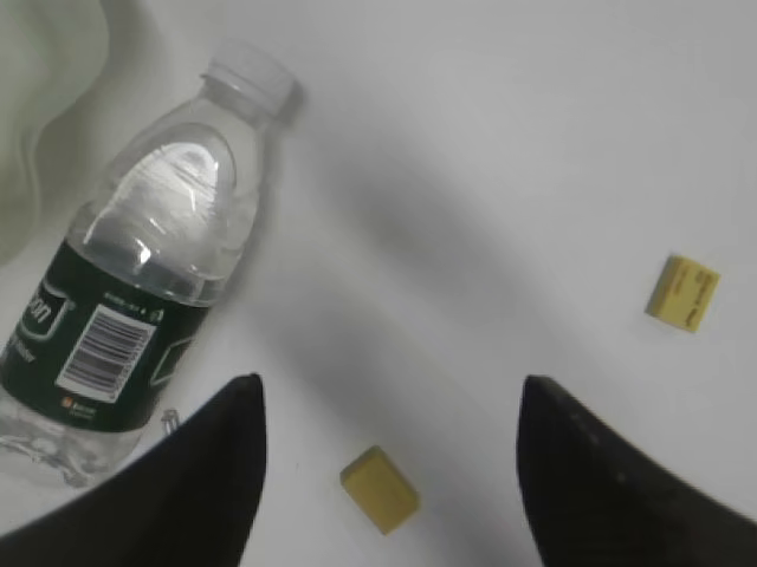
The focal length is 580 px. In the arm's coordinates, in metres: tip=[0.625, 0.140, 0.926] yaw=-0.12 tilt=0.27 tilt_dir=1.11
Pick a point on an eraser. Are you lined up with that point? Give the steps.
Eraser: pixel (687, 284)
Going straight down, the gripper lands at: (355, 294)
Offset right in the picture: about 0.154 m
Offset up in the picture: about 0.006 m
Picture right, in the arm's axes = (cos(yaw), sin(yaw)) = (cos(-0.12), sin(-0.12)) = (0.993, -0.120)
Picture up, in the arm's axes = (-sin(yaw), cos(yaw)) = (0.120, 0.993)
Move = offset right * picture right + offset up * picture up = 0.154 * (0.993, -0.120) + 0.006 * (0.120, 0.993) = (0.154, -0.013) m
Goal = tip + move = (0.625, 0.140) + (0.154, -0.013) = (0.779, 0.127) m
Distance to move = sqrt(0.154^2 + (-0.013)^2) = 0.155 m
Lined up (within 0.02 m)? 0.155 >= 0.02, so no
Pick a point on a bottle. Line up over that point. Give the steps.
Bottle: pixel (148, 254)
Going straight down, the gripper lands at: (355, 294)
Offset right in the picture: about -0.075 m
Offset up in the picture: about 0.024 m
Picture right, in the arm's axes = (cos(yaw), sin(yaw)) = (cos(-0.12), sin(-0.12)) = (0.993, -0.120)
Picture up, in the arm's axes = (-sin(yaw), cos(yaw)) = (0.120, 0.993)
Move = offset right * picture right + offset up * picture up = -0.075 * (0.993, -0.120) + 0.024 * (0.120, 0.993) = (-0.072, 0.033) m
Goal = tip + move = (0.625, 0.140) + (-0.072, 0.033) = (0.553, 0.173) m
Distance to move = sqrt((-0.072)^2 + 0.033^2) = 0.079 m
Already lined up (within 0.02 m)? 0.079 >= 0.02, so no
